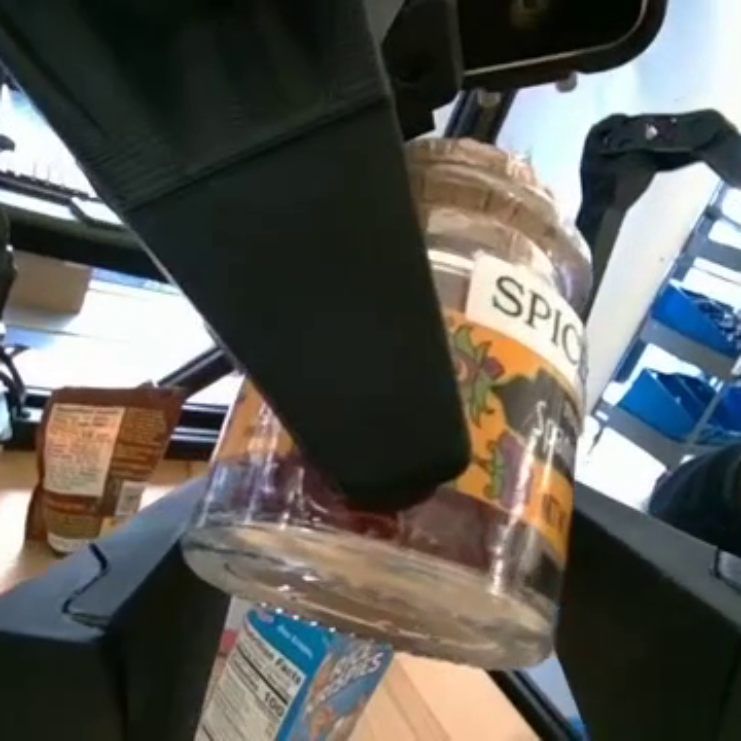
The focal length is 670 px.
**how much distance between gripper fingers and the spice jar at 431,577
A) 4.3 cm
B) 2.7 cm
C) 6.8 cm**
A)

